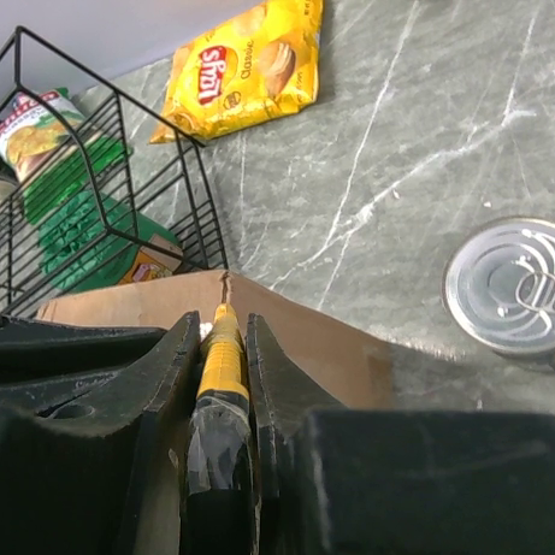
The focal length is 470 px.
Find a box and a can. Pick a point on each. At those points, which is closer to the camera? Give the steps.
Box: pixel (334, 348), depth ≈ 29.4 cm
Can: pixel (524, 281), depth ≈ 24.6 cm
Comparison: 24.6 < 29.4
Closer: can
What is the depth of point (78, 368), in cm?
23.6
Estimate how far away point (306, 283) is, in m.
0.453
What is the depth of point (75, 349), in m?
0.225
